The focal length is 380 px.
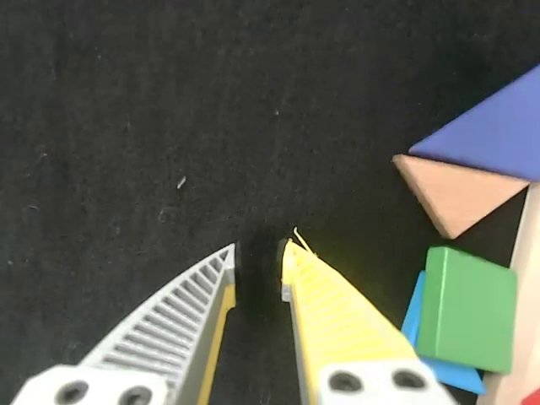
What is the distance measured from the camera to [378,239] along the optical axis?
0.455ft

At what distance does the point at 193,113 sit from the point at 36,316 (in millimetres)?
88

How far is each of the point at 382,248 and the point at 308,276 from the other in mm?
42

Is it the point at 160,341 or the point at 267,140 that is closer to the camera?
the point at 160,341

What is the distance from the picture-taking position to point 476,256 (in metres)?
0.134

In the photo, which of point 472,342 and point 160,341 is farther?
point 472,342

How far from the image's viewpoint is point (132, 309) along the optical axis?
0.438 ft

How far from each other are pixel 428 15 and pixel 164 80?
0.324ft

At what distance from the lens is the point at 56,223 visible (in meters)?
0.132

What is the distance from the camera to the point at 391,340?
8.5 centimetres

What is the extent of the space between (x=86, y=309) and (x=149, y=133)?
0.211 ft

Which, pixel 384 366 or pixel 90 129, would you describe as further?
pixel 90 129

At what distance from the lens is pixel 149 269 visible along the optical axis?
13.4 cm

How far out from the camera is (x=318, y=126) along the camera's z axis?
0.138m

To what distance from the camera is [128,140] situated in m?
0.133

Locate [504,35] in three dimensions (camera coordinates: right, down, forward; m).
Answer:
(0.091, -0.060, 0.143)

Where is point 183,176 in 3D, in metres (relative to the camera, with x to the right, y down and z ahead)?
(-0.027, -0.007, 0.135)

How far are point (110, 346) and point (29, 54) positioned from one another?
10.6cm

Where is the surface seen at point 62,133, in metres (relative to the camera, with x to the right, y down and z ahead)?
(-0.068, -0.022, 0.132)

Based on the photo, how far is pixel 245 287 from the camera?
13.6 cm

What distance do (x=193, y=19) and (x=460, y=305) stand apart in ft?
0.439
